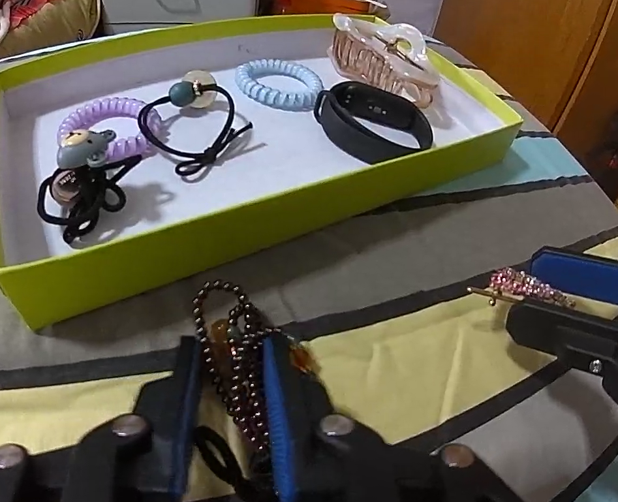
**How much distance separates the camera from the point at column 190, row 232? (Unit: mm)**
approximately 117mm

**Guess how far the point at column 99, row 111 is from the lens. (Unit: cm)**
approximately 18cm

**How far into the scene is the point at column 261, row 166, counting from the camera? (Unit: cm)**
approximately 18cm

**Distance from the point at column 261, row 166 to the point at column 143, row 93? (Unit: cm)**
approximately 9cm

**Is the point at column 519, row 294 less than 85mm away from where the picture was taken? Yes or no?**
no

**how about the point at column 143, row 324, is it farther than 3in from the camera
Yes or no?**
yes

